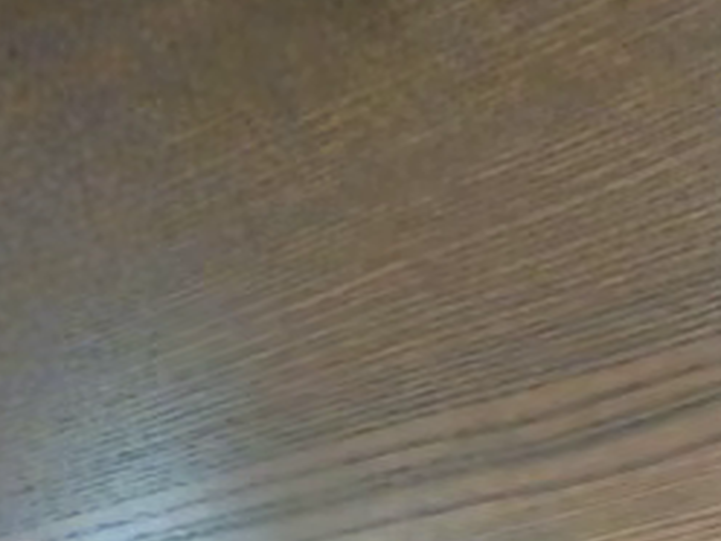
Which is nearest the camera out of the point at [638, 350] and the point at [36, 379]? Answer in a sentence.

Pretty sure it's the point at [638, 350].

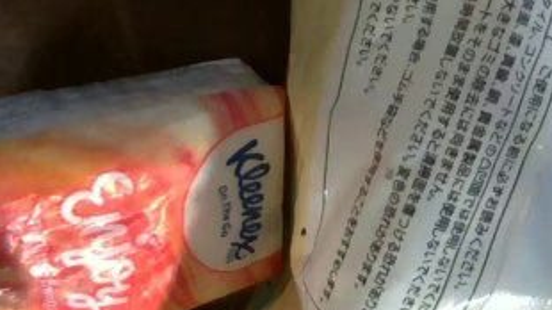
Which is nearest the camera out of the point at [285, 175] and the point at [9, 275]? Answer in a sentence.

Pretty sure it's the point at [9, 275].

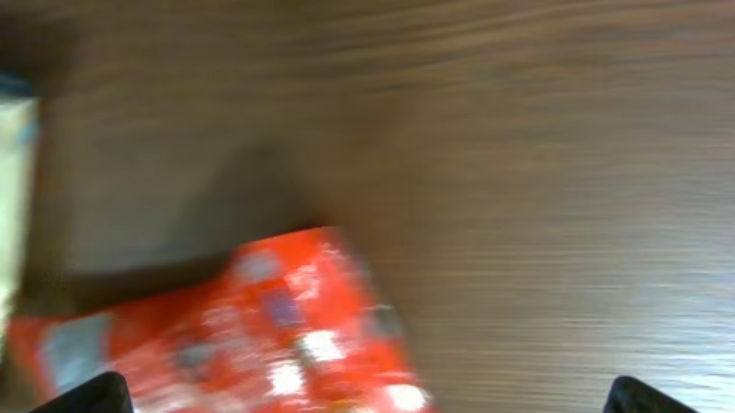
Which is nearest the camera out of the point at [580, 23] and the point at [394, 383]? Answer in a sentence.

Pretty sure it's the point at [580, 23].

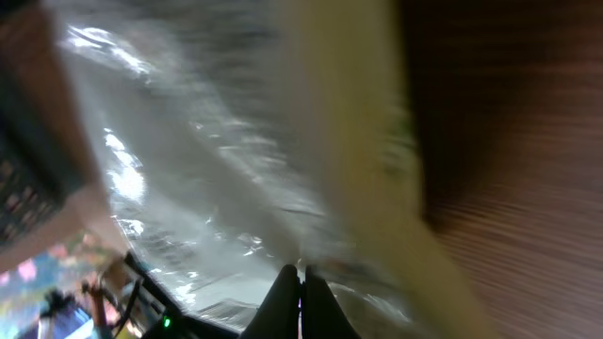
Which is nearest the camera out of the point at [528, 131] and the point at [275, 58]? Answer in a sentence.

Pretty sure it's the point at [528, 131].

